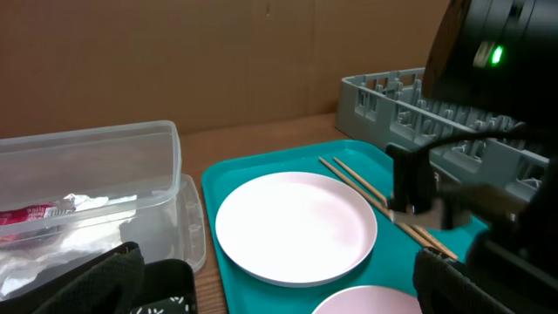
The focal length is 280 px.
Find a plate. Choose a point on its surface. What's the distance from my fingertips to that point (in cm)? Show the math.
Where the fingertips would meet: at (276, 258), depth ≈ 9.5 cm
Plate: at (297, 225), depth ≈ 34.6 cm
Ahead = object depth - fingertip depth = 34.6 - 9.5 = 25.1 cm
Right of the fingertips ≈ 2.3 cm
Down from the fingertips ≈ 4.8 cm
Straight-line distance = √(ahead² + right² + down²) = √(25.1² + 2.3² + 4.8²) = 25.7 cm
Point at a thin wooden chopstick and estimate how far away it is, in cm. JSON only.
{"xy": [427, 240], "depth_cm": 32.2}
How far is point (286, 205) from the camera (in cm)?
37.8
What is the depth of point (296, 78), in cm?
62.1
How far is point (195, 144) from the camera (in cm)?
55.1
